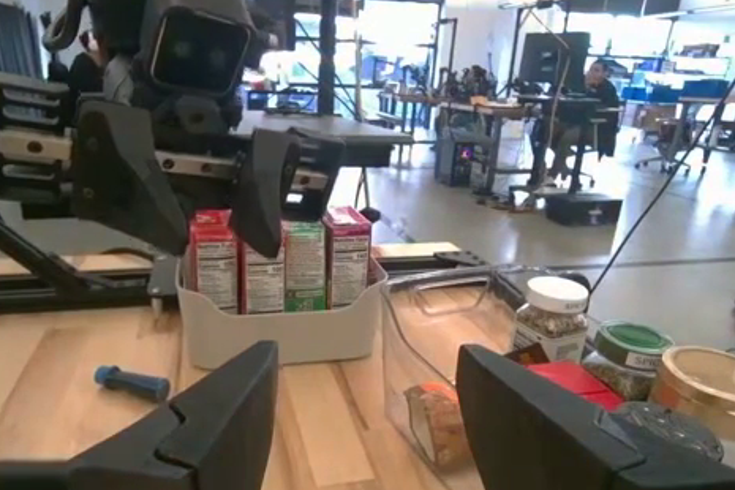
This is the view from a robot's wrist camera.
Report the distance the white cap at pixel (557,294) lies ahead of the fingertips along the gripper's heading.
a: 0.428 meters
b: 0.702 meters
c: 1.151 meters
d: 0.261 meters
d
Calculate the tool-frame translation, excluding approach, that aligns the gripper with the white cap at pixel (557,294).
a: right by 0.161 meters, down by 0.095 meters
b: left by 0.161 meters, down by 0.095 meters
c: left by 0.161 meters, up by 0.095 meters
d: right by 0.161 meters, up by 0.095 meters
a
